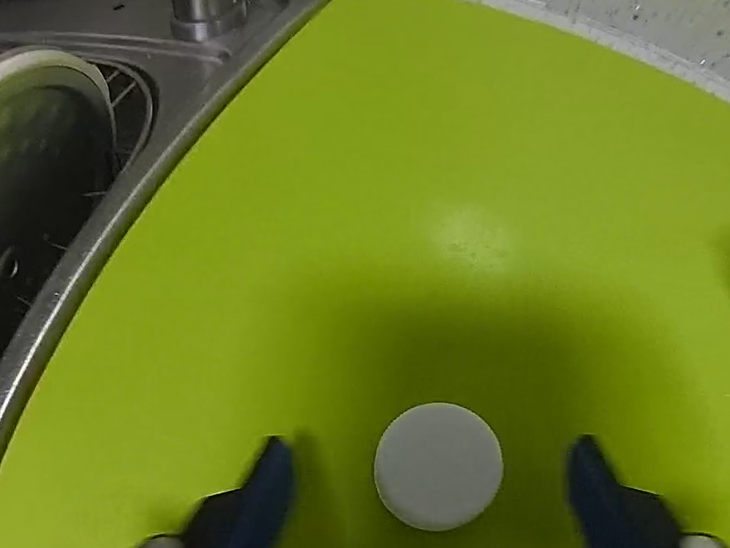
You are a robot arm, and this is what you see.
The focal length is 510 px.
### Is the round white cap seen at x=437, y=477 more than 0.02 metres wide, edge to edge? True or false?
true

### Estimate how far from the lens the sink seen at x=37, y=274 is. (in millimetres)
Maybe 152 millimetres.

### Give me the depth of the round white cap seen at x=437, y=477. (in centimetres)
The camera is 12 centimetres from the round white cap seen at x=437, y=477.

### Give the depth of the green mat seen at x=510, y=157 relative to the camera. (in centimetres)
The green mat seen at x=510, y=157 sits about 19 centimetres away.

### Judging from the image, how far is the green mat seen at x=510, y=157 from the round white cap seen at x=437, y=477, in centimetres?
About 12 centimetres.

